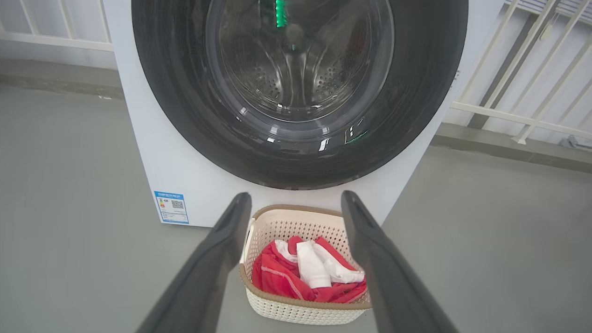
Q1. Is the steel drum near (x=296, y=77) farther from the camera than the point at (x=264, y=15), or is it the other way around?
A1. the steel drum near (x=296, y=77)

Q2. Please report the distance between the lens and the point at (x=526, y=154).
A2. 56.8 inches

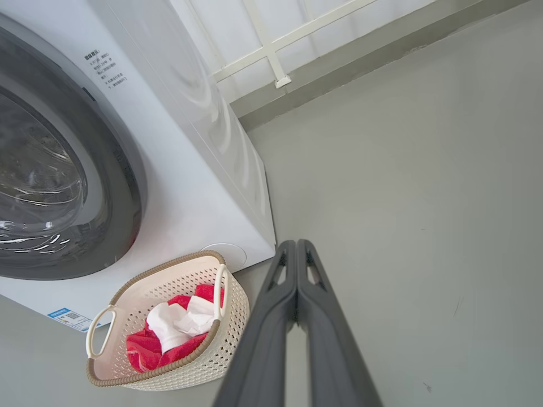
Q3. Is the point at (x=395, y=95) farther from the camera than the point at (x=17, y=244), or is it the other way around?
A3. the point at (x=395, y=95)

Q4. Please report the distance between the lens and the basket near (x=231, y=331).
A4. 19.8 inches

